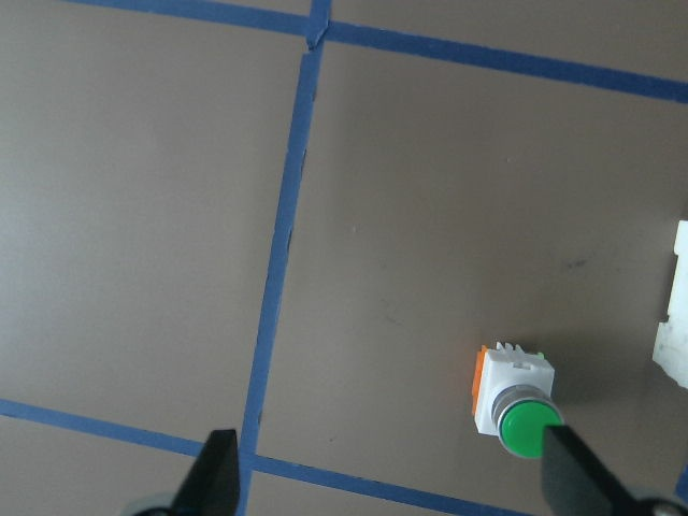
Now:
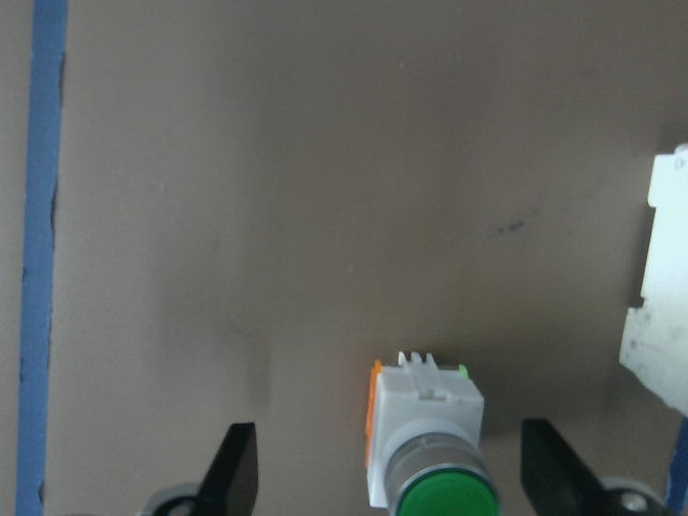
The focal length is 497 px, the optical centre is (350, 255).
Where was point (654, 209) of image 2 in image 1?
[677, 256]
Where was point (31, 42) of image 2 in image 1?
[287, 143]
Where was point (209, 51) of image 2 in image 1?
[390, 150]
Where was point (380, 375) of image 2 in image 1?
[486, 352]
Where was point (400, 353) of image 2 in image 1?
[498, 342]
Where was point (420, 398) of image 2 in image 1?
[514, 366]
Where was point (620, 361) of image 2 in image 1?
[653, 359]
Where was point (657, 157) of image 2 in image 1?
[680, 221]
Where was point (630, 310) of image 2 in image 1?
[660, 323]
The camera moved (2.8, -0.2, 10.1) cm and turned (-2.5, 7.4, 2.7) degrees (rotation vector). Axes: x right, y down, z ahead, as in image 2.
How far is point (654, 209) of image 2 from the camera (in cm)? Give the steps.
Same point in image 1: (677, 256)
Lens distortion: small
Corrected for the turn = (677, 256) rotated by (2.5, -7.4, -2.7) degrees = (591, 222)
Disparity in x = 591 − 654 = -63 px
Pixels from centre = 591 − 350 = 241 px
Depth = (focal length × move right − pixels from centre × move ahead) ÷ disparity = (497 × 2.8 − 241 × 10.1) ÷ (-63) = (1391.6 − 2434.1) ÷ (-63) = -1042.5 ÷ (-63) = 16.5 cm
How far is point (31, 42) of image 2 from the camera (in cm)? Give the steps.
Same point in image 1: (287, 143)
Lens distortion: small
Corrected for the turn = (287, 143) rotated by (2.5, -7.4, -2.7) degrees = (213, 121)
Disparity in x = 213 − 31 = 182 px
Pixels from centre = 213 − 350 = -137 px
Depth = (focal length × move right − pixels from centre × move ahead) ÷ disparity = (497 × 2.8 − (-137) × 10.1) ÷ 182 = (1391.6 − (-1383.7)) ÷ 182 = 2775.3 ÷ 182 = 15.2 cm
